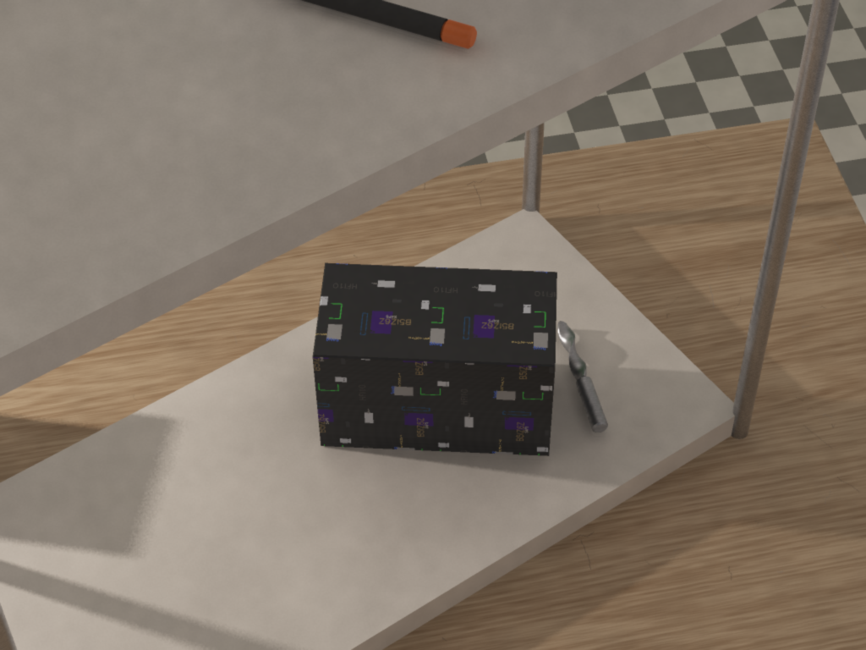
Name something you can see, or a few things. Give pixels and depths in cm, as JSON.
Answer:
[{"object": "box", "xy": [435, 359], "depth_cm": 88.7}]

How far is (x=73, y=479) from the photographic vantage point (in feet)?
3.07

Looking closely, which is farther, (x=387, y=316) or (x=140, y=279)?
(x=387, y=316)

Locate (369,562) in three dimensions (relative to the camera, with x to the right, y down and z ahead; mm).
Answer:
(-32, 119, 901)

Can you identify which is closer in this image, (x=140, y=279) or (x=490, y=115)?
(x=140, y=279)

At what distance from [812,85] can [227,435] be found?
36.4cm

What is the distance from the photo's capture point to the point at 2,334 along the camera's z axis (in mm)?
594

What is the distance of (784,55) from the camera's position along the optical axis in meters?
2.38

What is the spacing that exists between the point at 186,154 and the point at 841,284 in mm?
513

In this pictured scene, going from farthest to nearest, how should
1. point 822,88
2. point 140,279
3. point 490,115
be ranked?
point 822,88 → point 490,115 → point 140,279

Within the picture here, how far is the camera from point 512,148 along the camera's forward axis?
227.5 cm

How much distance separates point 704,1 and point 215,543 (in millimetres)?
382

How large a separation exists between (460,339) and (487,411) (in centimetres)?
4.4

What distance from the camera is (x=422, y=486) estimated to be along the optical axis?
0.93m

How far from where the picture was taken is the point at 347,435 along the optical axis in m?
0.94

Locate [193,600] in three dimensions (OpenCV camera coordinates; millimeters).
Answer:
(-119, 136, 887)

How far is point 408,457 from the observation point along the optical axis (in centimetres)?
94.2

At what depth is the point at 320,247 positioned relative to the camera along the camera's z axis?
106.4 cm
